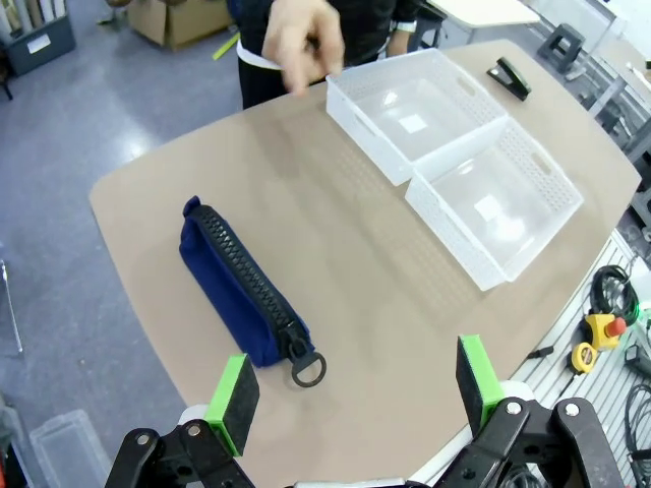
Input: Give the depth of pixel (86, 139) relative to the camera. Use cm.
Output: 157.5 cm
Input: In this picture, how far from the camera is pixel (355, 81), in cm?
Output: 60.2 cm
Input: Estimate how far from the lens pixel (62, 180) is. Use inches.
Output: 57.4 in
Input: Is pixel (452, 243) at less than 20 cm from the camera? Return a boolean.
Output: false
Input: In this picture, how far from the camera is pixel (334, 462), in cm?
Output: 39.2 cm
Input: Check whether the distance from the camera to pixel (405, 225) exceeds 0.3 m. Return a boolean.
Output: true
